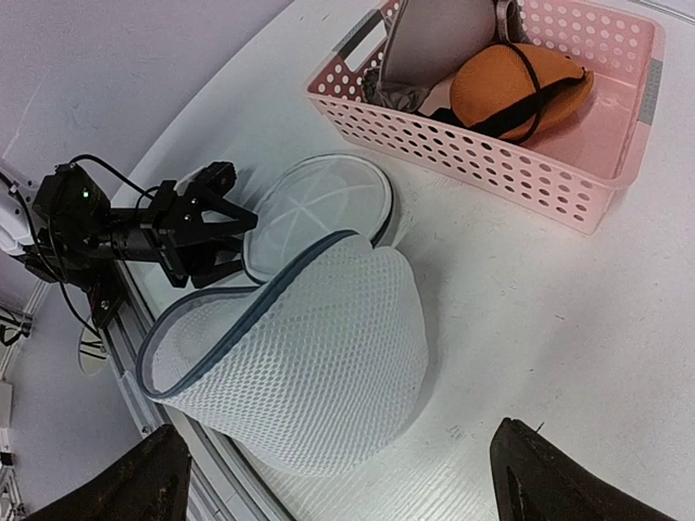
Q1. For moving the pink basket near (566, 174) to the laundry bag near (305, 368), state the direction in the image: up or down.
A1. down

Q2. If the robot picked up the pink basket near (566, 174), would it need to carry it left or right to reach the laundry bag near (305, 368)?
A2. left

